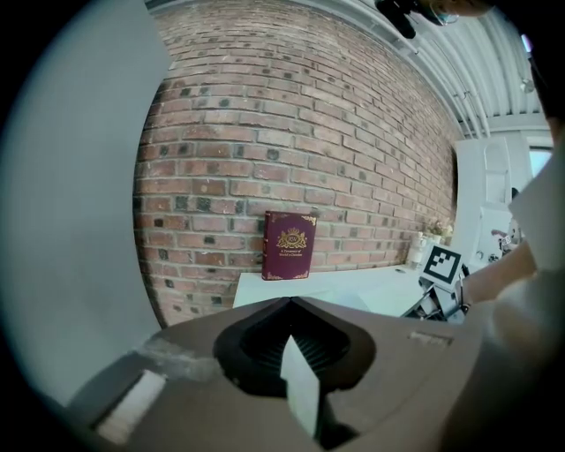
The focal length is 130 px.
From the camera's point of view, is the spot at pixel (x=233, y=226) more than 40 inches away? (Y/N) N.
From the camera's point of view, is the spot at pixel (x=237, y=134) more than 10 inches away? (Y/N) Y.
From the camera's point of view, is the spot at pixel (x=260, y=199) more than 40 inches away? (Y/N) N.
